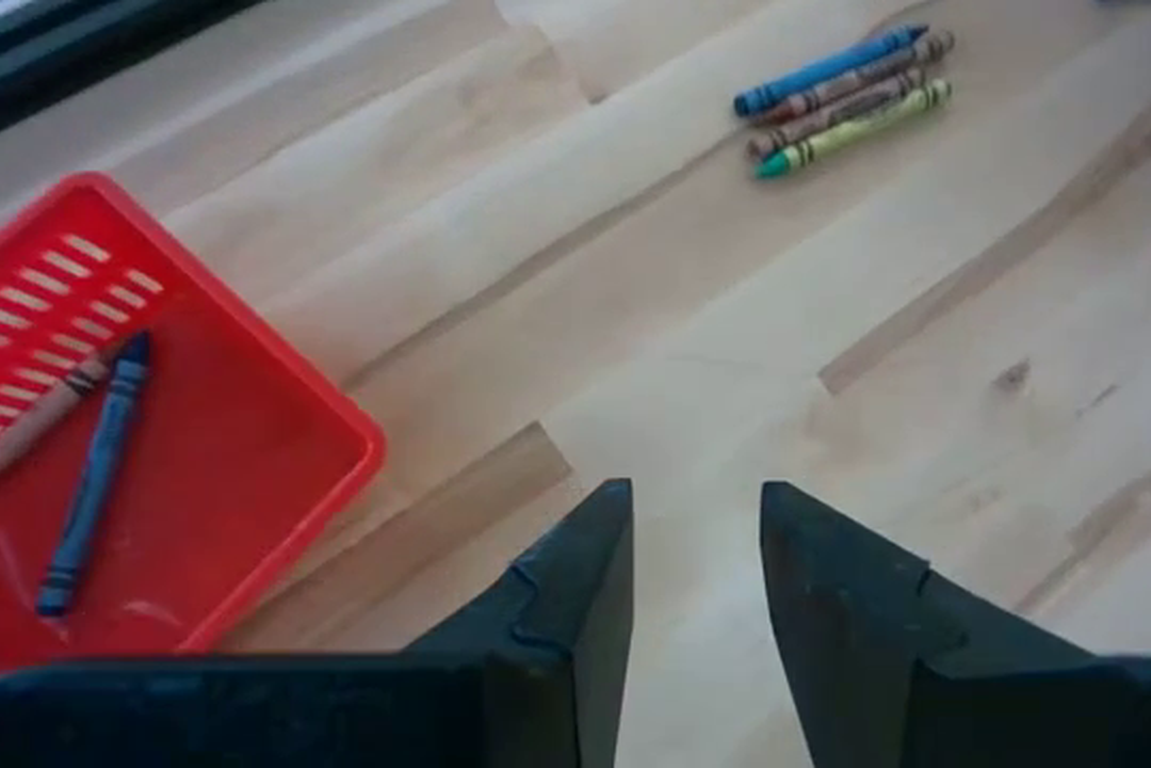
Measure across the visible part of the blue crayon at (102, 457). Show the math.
Physical size ≈ 9.1 cm
Endpoints: (52, 615), (142, 335)
Size in the image = √((142 − 52)² + (615 − 335)²) = 294 px
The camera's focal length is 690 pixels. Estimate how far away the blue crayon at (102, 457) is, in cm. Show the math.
Distance = focal length × physical size / size in the image = 690 × 9.1 / 294 = 21.4 cm
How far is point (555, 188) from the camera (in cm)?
25.7
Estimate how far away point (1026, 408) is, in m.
0.271
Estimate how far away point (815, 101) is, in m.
0.269
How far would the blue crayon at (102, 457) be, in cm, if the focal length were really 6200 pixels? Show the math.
Distance = focal length × physical size / size in the image = 6200 × 9.1 / 294 = 191.9 cm
